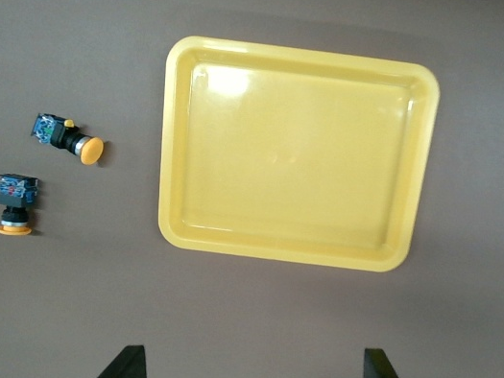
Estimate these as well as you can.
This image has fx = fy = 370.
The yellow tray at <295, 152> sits 49.3 centimeters from the camera.
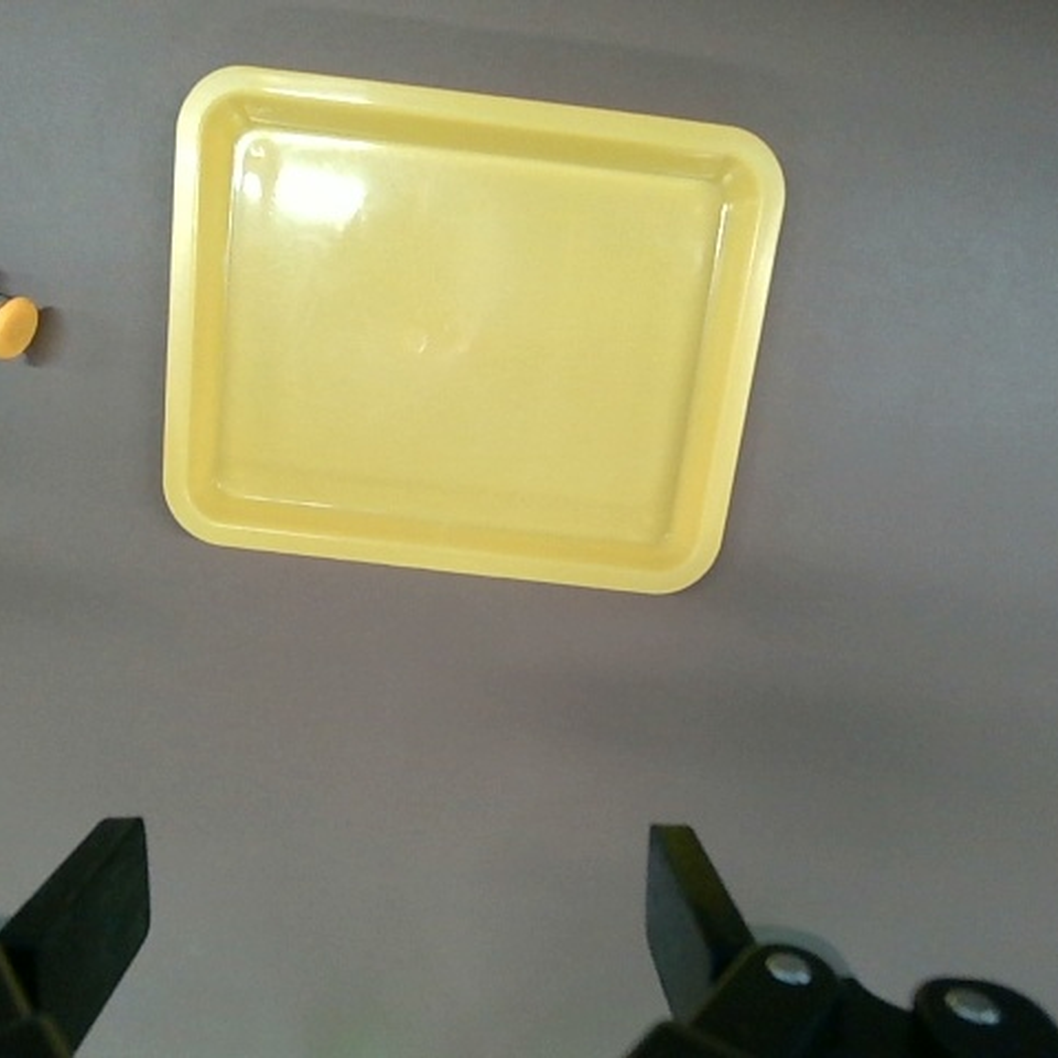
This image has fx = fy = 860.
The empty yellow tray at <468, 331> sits 50.8 centimeters from the camera.
